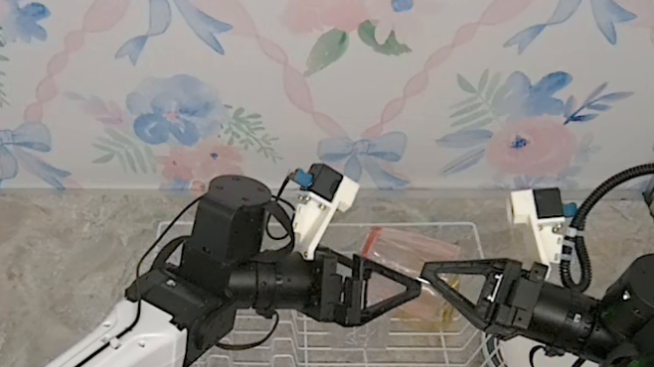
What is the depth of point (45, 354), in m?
1.04
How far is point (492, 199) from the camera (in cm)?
123.5
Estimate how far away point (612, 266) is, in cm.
114.1
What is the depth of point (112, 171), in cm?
123.1
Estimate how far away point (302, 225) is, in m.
0.72
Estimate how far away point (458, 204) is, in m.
1.22
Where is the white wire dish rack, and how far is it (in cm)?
(424, 363), 102.7 cm
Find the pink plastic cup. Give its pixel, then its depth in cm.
(401, 249), 116.6 cm
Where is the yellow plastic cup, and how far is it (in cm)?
(439, 318), 70.9 cm
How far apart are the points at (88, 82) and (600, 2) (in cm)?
72.3
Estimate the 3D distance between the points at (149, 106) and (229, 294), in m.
0.57
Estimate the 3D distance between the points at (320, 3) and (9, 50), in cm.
44.4
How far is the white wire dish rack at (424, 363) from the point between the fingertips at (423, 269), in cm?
34.3
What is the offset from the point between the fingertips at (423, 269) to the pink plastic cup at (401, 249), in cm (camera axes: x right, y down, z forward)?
6.2, -3.3, 44.8
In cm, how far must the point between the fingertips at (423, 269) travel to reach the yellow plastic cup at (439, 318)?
5.0
